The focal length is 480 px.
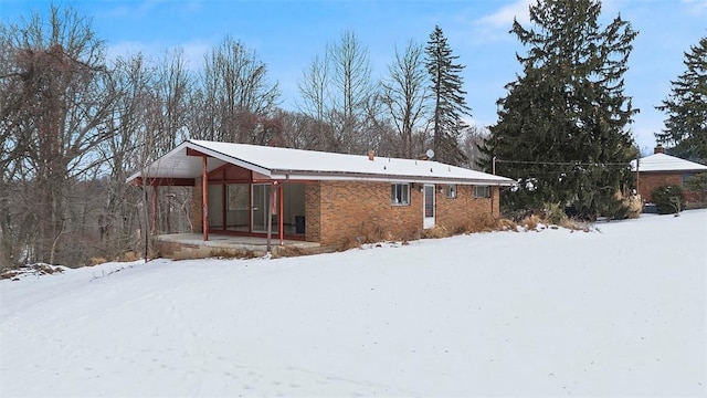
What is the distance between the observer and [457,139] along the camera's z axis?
3703 cm

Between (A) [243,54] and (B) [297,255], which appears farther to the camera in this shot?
(A) [243,54]

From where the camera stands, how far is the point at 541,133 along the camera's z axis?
81.4ft

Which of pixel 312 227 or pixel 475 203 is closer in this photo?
pixel 312 227

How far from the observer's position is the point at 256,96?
1177 inches

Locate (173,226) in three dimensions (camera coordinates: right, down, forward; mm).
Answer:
(-10333, 1558, 27672)

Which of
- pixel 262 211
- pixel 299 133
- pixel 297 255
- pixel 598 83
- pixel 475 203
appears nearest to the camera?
pixel 297 255

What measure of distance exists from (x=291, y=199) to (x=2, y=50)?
12903 millimetres

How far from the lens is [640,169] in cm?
3181

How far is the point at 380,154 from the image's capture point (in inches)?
1345

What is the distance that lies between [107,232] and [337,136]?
1473 cm

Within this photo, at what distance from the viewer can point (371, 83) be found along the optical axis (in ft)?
108

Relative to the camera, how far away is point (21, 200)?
19.0 metres

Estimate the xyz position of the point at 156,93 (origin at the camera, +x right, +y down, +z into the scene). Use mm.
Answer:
(-10280, -5500, 25062)

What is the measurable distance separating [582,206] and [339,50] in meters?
18.2

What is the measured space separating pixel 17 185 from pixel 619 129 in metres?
28.3

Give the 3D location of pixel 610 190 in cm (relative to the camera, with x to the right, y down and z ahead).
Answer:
(1324, -43, 2478)

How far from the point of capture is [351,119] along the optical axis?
31.4 m

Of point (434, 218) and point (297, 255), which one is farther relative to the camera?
point (434, 218)

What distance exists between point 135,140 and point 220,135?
5.67 m

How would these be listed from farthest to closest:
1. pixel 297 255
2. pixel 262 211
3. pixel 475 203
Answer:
pixel 475 203
pixel 262 211
pixel 297 255

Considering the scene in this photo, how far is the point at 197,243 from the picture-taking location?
13.4 m

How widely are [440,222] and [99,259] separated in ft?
39.3
